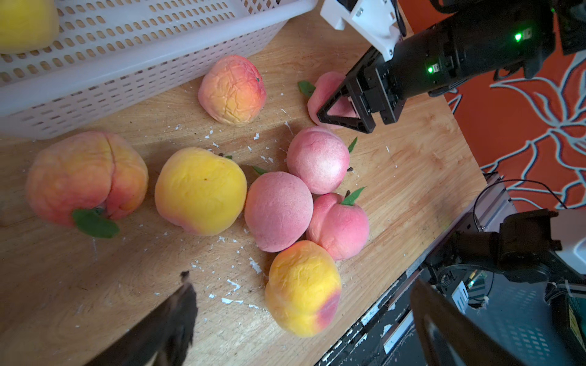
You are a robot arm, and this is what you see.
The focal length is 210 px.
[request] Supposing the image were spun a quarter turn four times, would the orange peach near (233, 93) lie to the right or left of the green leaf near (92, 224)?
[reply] right
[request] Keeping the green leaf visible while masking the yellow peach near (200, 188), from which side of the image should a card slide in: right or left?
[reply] right
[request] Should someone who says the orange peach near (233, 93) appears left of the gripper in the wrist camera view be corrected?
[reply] no
